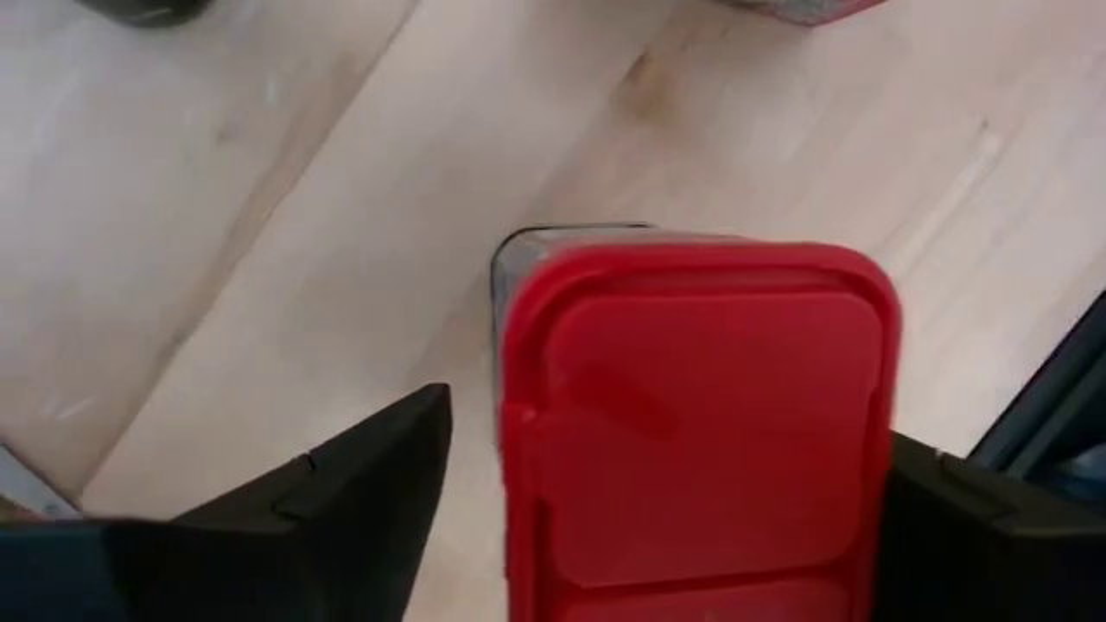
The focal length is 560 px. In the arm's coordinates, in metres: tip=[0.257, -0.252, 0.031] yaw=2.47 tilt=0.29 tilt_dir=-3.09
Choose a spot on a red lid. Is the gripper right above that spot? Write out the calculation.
Red lid: at (693, 431)
Where the gripper would land: (609, 413)
Gap right in the picture ≈ -0.005 m (measured parallel to the ground, though from here the point appears right of the landing spot)
Gap up in the picture ≈ 0.013 m (measured parallel to the ground, though from here the point appears below the landing spot)
Picture right, in the arm's axes = (cos(yaw), sin(yaw)) = (cos(2.47), sin(2.47)) = (-0.783, 0.622)
Picture up, in the arm's axes = (-sin(yaw), cos(yaw)) = (-0.622, -0.783)
Move = gap right × picture right + gap up × picture up = -0.005 × (-0.783, 0.622) + 0.013 × (-0.622, -0.783) = (-0.004, -0.013) m
Goal = tip + move = (0.257, -0.252) + (-0.004, -0.013) = (0.253, -0.265) m
Distance to move = √((-0.004)² + (-0.013)²) = 0.014 m
Lined up (within 0.02 m)? 0.014 < 0.02, so yes
